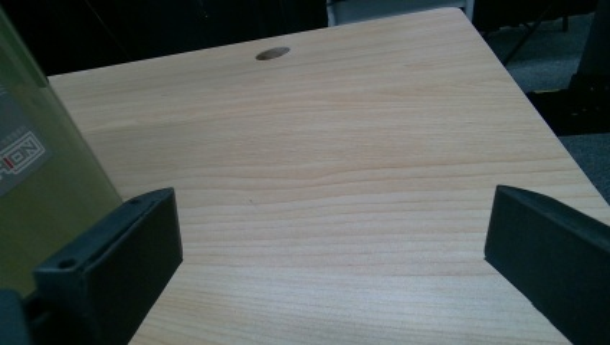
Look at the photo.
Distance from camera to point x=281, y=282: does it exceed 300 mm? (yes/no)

No.

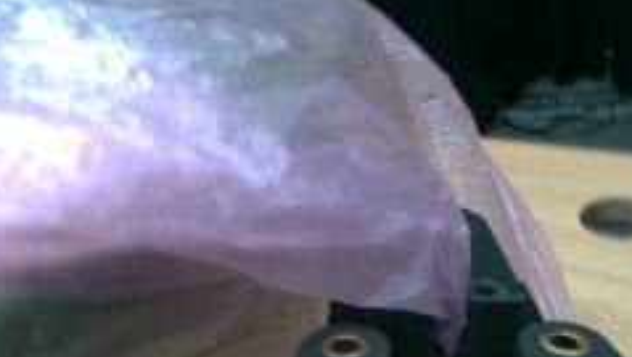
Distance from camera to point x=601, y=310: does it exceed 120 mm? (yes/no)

Yes.

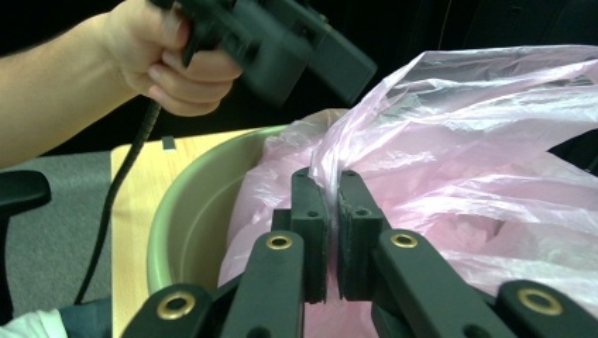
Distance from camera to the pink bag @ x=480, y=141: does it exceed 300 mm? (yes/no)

No.

